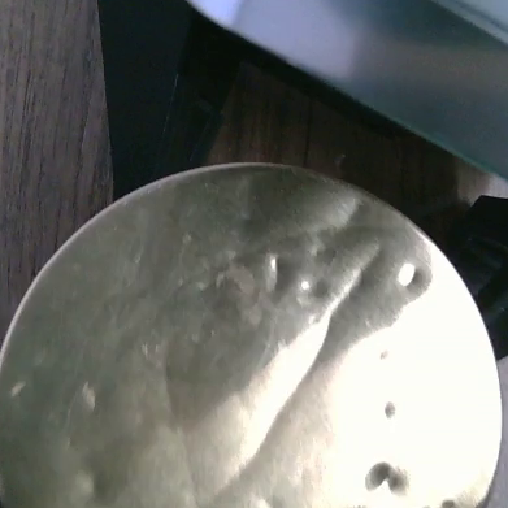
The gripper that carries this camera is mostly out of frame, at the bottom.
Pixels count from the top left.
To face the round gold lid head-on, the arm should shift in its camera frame up.
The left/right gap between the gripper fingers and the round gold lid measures 0.5 centimetres left.
